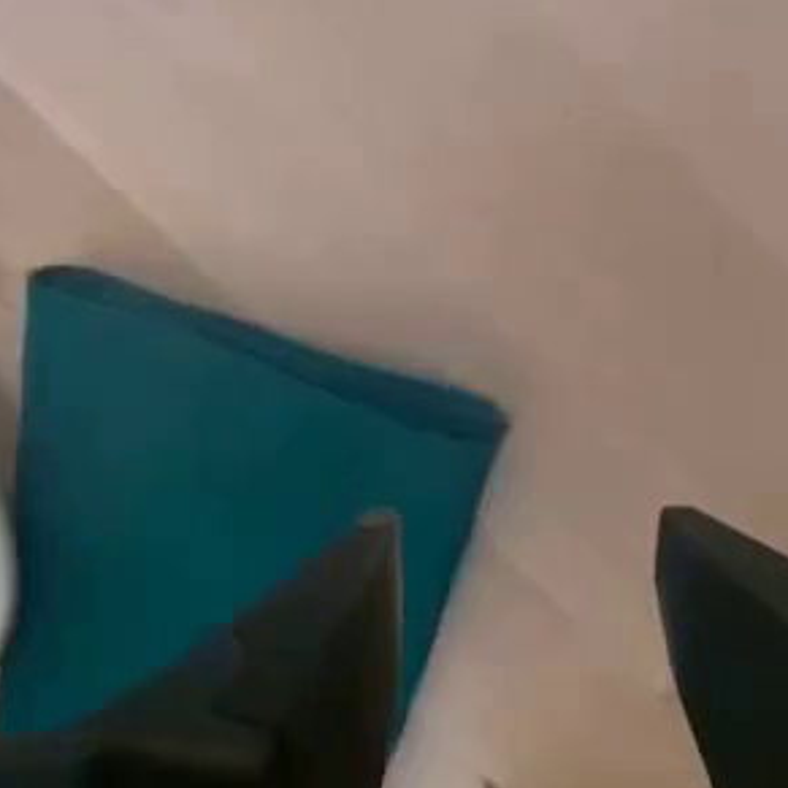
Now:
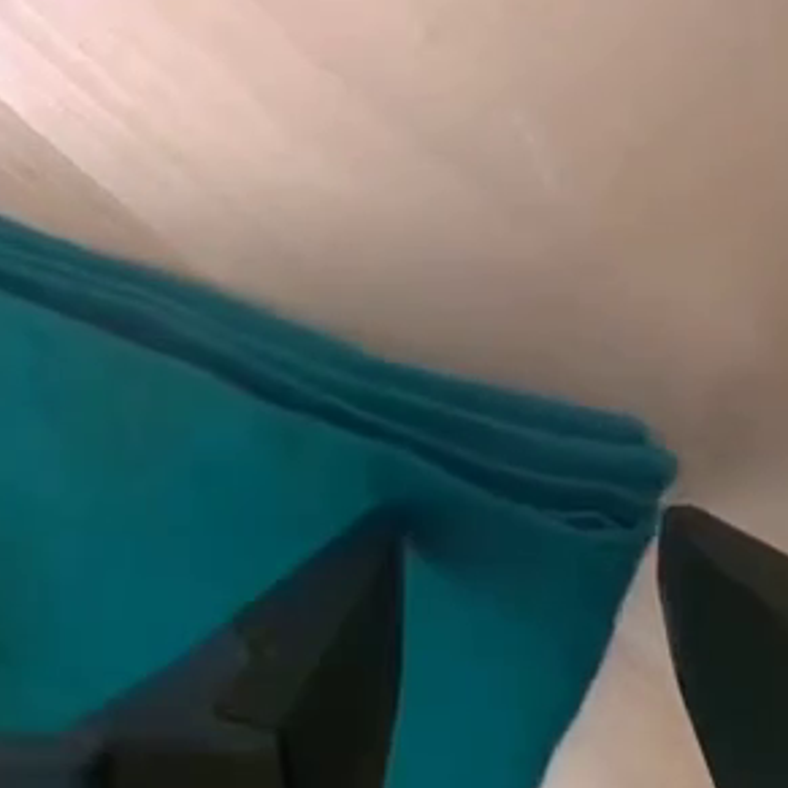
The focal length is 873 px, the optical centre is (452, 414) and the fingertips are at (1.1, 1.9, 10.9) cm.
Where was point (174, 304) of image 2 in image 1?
[236, 331]
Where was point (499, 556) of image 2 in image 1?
[416, 473]
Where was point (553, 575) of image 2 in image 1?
[439, 474]
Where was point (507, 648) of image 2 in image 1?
[418, 533]
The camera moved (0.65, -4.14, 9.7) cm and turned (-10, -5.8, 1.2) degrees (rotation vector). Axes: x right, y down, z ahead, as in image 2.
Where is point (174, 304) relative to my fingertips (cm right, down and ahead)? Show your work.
Match in image 1: (236, 331)
Lens distortion: small
Corrected for the turn = (236, 331) rotated by (10, 5.8, -1.2) degrees = (319, 180)
Shift in x = 319 − 174 = 145 px
Pixels from centre = 319 − 452 = -133 px
Depth = (focal length × move right − pixels from centre × move ahead) ÷ shift = (873 × 0.65 − (-133) × 9.7) ÷ 145 = (567.45 − (-1290.1)) ÷ 145 = 1857.55 ÷ 145 = 12.8 cm
Right of the camera = (x − centre x) × depth ÷ focal length = (174 − 452) × 12.8 ÷ 873 = -4.1 cm
Down from the camera = (y − centre y) × depth ÷ focal length = (304 − 414) × 12.8 ÷ 873 = -1.6 cm
From the fingertips = (right, down, depth) − fingertips = (-4.1, -1.6, 12.8) − (1.1, 1.9, 10.9) = (-5.2, -3.5, 1.9) cm
Is that point where the fingertips would close? no
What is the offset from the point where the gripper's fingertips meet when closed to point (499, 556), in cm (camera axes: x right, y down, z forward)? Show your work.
Match in image 1: (416, 473)
Lens distortion: small
Corrected for the turn = (416, 473) rotated by (10, 5.8, -1.2) degrees = (504, 320)
Shift in y = 320 − 556 = -236 px
Pixels from centre = 320 − 414 = -94 px
Depth = (focal length × move down − pixels from centre × move ahead) ÷ shift = (873 × (-4.14) − (-94) × 9.7) ÷ (-236) = (-3614.22 − (-911.8)) ÷ (-236) = -2702.42 ÷ (-236) = 11.5 cm
Right of the camera = (x − centre x) × depth ÷ focal length = (499 − 452) × 11.5 ÷ 873 = 0.6 cm
Down from the camera = (y − centre y) × depth ÷ focal length = (556 − 414) × 11.5 ÷ 873 = 1.9 cm
From the fingertips = (right, down, depth) − fingertips = (0.6, 1.9, 11.5) − (1.1, 1.9, 10.9) = (-0.5, 0.0, 0.6) cm
Is that point where the fingertips would close? yes
